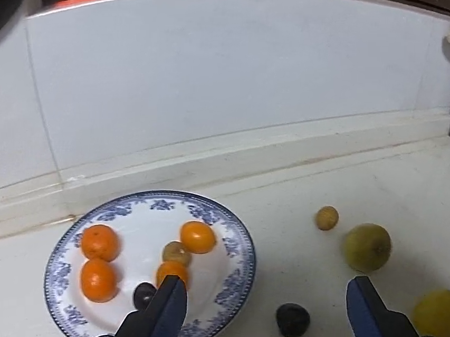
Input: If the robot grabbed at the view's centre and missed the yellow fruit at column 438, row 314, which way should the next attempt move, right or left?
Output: Right.
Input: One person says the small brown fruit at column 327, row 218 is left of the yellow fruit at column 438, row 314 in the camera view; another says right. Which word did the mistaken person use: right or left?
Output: Right.
